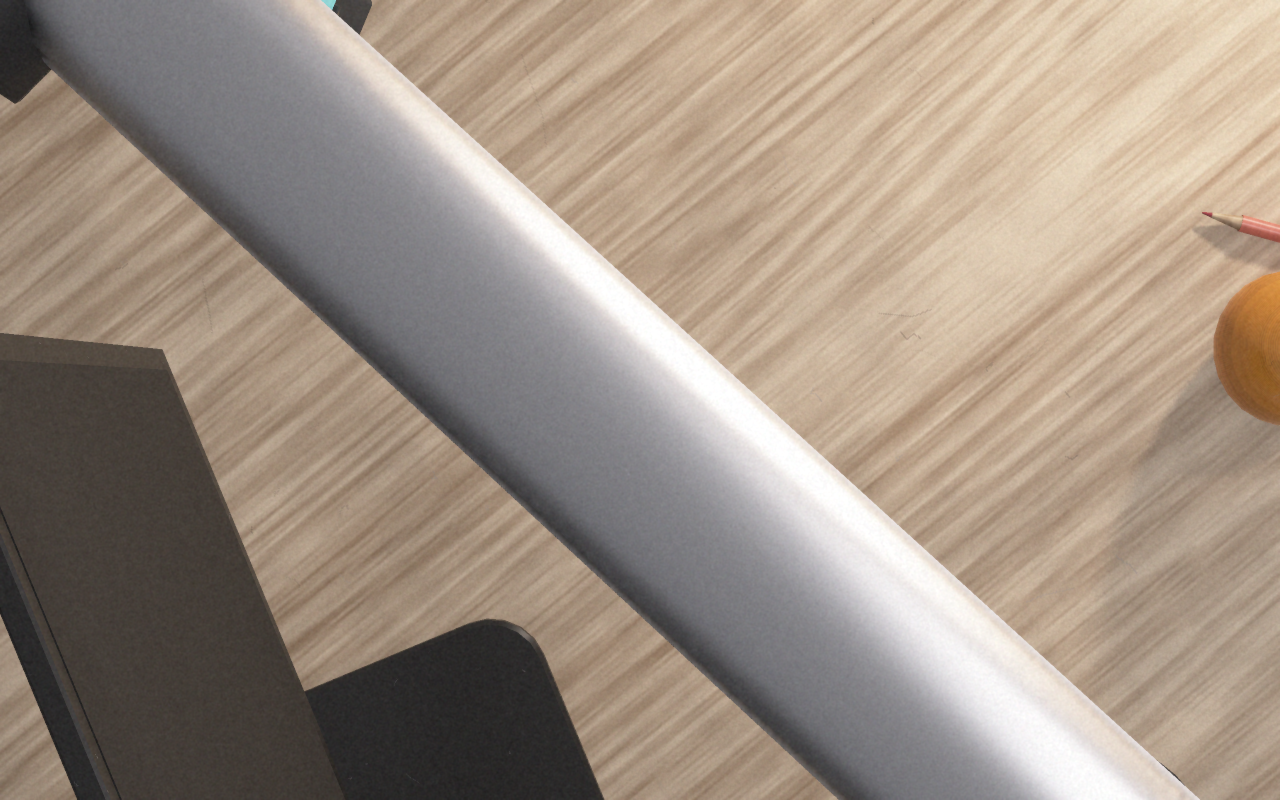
**Could you estimate how far the surface at x=1268, y=413 is from the camera? Roughly is fine. Reply in plain English.**
Depth: 104 centimeters.

**Find the depth of the surface at x=1279, y=276. Roughly is fine. Reply in plain English.**
About 104 centimeters from the camera.

**Say the depth of the surface at x=324, y=693. Roughly is fine. Reply in plain English.**
It's about 108 centimeters away.

